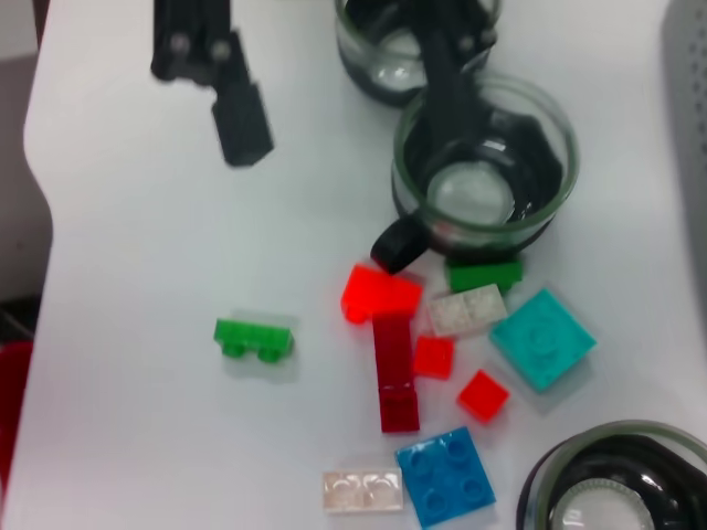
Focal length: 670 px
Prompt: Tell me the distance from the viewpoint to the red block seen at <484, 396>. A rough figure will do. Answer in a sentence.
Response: The depth is 11in.

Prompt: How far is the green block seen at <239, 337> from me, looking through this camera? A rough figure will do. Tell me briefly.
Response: Maybe 11in.

